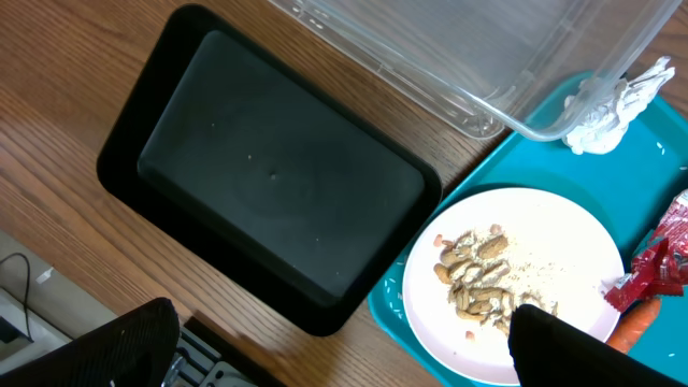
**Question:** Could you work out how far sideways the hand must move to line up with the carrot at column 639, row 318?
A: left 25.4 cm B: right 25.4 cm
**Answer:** B

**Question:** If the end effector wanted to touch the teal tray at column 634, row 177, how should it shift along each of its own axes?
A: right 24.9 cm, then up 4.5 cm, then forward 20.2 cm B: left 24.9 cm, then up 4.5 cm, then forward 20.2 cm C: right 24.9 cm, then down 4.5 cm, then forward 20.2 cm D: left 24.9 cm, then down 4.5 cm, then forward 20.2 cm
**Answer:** C

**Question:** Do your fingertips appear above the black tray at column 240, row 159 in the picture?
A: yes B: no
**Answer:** B

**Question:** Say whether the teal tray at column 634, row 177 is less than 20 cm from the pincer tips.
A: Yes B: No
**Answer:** B

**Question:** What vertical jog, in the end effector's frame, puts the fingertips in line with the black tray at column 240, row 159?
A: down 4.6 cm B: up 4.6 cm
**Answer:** A

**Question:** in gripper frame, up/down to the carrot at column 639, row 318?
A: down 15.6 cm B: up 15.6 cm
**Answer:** A

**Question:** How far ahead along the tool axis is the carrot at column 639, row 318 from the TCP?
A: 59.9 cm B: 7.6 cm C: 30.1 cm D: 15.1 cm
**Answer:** D

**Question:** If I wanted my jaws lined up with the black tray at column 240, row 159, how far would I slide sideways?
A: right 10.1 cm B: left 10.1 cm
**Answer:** B

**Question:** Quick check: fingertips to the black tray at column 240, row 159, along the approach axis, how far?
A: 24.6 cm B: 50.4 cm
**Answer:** A

